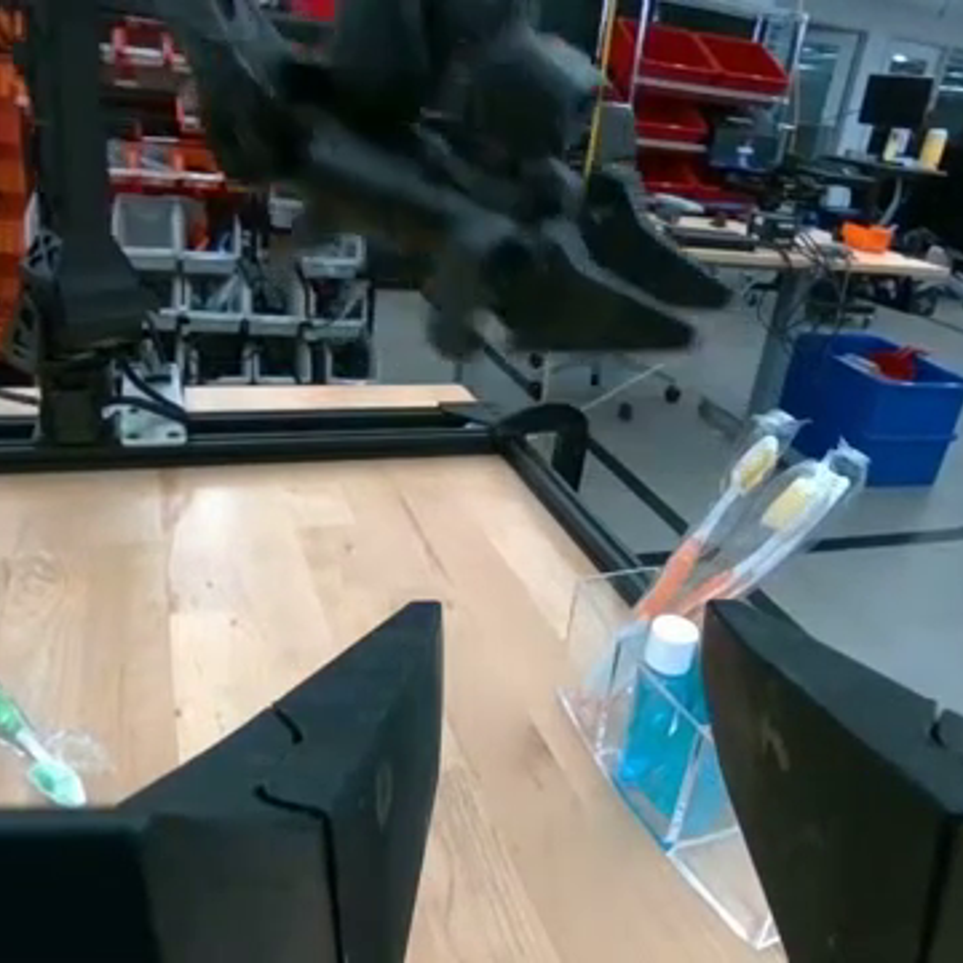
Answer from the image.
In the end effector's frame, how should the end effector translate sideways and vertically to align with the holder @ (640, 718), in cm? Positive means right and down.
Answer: +6.4, +20.0
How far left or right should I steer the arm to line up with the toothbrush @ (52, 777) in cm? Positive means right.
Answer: -21.6
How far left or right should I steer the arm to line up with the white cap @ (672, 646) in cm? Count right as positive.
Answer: +7.7
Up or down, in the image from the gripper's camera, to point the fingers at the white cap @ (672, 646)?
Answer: down
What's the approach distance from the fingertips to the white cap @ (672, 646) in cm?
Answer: 26.3
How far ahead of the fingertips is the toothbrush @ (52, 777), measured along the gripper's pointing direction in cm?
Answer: 23.2
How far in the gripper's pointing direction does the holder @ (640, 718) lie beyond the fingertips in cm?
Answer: 26.2
